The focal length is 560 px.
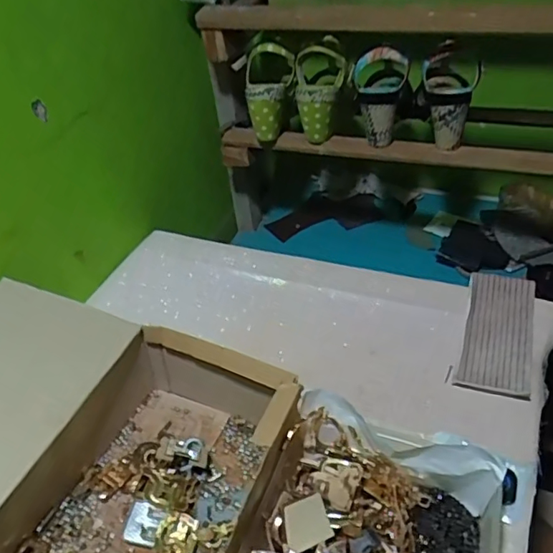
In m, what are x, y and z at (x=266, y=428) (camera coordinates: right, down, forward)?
(-0.009, 0.134, 0.493)

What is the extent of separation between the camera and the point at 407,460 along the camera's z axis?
1.657ft

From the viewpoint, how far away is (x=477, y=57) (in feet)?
2.701

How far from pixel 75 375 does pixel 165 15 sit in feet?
1.948

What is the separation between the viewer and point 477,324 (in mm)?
683

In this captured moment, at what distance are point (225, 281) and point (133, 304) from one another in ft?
0.438

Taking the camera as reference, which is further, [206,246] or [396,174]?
[396,174]

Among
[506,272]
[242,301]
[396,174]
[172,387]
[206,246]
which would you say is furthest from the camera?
[396,174]

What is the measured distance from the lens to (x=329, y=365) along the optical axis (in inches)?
27.11

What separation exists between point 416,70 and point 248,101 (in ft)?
0.846

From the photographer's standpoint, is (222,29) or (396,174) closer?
(222,29)

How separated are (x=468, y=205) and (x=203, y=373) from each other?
75.9 centimetres

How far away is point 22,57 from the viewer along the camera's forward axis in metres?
0.688

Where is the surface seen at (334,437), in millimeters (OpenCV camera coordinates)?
(57, 158, 544)

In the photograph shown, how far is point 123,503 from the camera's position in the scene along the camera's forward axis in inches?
22.21

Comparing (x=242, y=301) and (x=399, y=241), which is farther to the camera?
(x=399, y=241)

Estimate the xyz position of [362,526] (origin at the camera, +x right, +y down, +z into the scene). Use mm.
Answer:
(76, 219, 487)

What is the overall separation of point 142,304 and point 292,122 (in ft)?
1.489

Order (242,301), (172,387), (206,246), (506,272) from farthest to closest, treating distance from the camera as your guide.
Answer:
(506,272)
(206,246)
(242,301)
(172,387)

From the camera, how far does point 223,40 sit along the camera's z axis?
0.825 m

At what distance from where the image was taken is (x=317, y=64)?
3.184 ft

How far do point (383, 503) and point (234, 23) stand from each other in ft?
2.272

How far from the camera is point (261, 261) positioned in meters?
0.807
